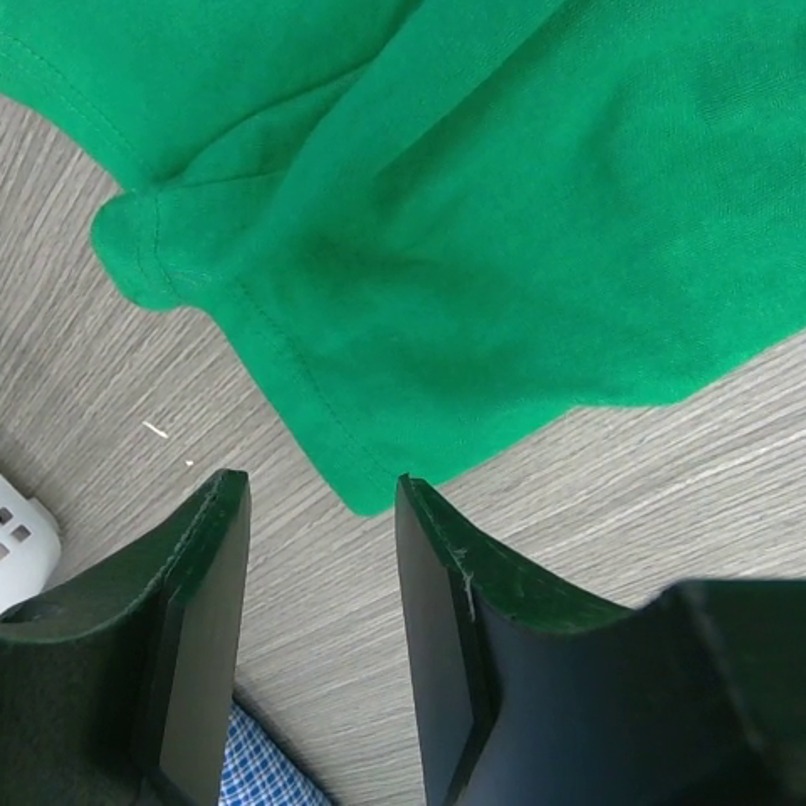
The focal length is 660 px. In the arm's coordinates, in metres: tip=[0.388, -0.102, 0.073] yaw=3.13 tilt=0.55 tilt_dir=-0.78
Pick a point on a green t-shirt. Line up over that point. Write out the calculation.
Green t-shirt: at (459, 222)
Going straight down, the gripper lands at: (382, 405)
Gap right in the picture ≈ 0.015 m
Gap up in the picture ≈ 0.050 m
Picture right, in the arm's axes = (cos(yaw), sin(yaw)) = (cos(3.13), sin(3.13)) = (-1.000, 0.012)
Picture up, in the arm's axes = (-sin(yaw), cos(yaw)) = (-0.012, -1.000)
Move = gap right · picture right + gap up · picture up = 0.015 · (-1.000, 0.012) + 0.050 · (-0.012, -1.000) = (-0.016, -0.050) m
Target = tip + move = (0.388, -0.102) + (-0.016, -0.050) = (0.372, -0.152) m
Length of the move = √((-0.016)² + (-0.050)²) = 0.052 m
Lined up before the move (within 0.02 m)? 0.052 ≥ 0.02, so no
